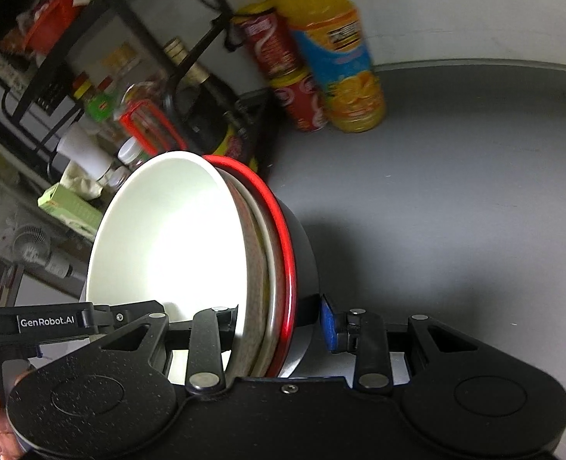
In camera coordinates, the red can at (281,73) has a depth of 12.6 inches.
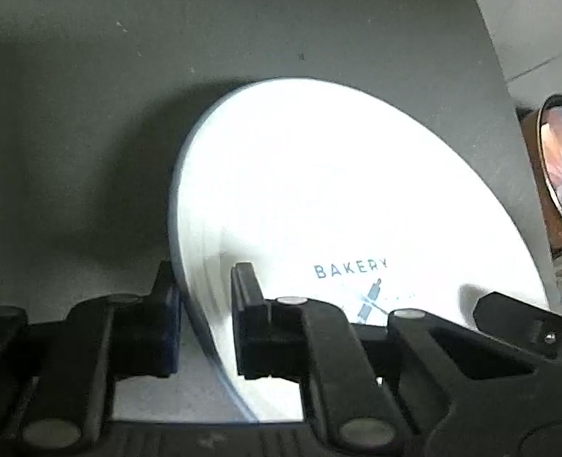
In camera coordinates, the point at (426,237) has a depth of 8.4 inches.
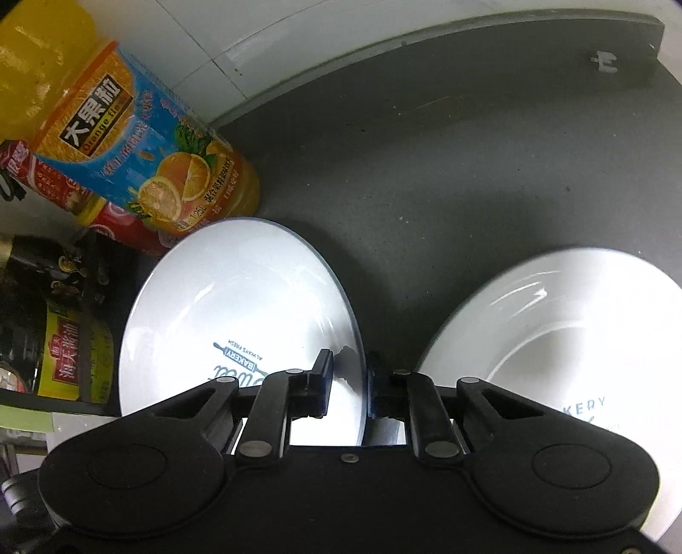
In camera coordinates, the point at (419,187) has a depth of 7.3 inches.
